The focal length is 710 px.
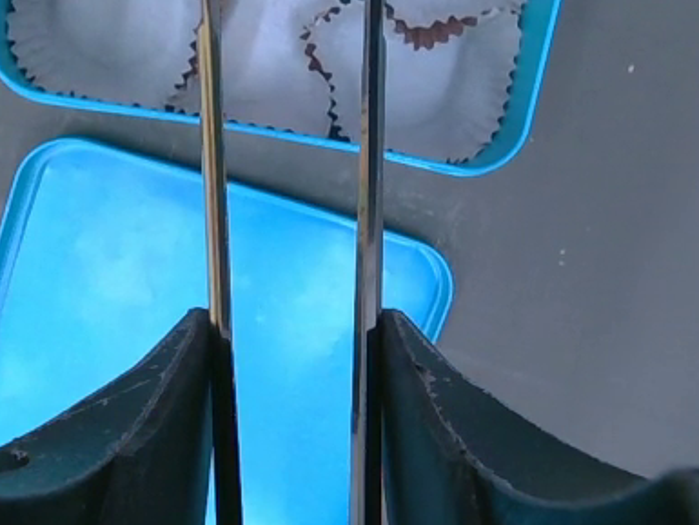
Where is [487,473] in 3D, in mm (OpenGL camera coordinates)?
(13, -20, -71)

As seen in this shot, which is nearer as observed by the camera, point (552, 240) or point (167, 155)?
point (167, 155)

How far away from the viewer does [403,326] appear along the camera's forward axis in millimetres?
133

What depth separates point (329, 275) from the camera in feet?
1.018

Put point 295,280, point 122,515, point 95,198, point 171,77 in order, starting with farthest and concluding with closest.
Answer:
point 295,280 → point 95,198 → point 171,77 → point 122,515

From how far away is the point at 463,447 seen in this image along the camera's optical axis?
0.081 m

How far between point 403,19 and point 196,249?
12.6cm

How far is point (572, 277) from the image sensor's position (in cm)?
32.7

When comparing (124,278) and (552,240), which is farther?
(552,240)

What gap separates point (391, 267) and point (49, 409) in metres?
0.162

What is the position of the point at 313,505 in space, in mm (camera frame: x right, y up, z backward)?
(-17, -114, -339)

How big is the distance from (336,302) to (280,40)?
114 millimetres

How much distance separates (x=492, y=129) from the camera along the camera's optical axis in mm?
276

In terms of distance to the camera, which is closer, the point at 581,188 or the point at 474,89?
the point at 474,89

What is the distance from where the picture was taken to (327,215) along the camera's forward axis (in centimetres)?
30.1

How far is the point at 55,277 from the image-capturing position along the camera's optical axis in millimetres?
293

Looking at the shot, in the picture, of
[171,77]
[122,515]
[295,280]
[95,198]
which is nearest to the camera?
[122,515]

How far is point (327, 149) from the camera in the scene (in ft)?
0.971

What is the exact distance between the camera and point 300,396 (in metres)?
0.324

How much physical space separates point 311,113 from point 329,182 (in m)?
0.042

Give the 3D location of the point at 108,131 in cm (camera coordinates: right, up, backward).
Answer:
(-9.8, 5.3, -28.1)

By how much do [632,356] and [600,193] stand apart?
0.082 meters

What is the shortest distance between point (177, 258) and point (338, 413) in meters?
0.102
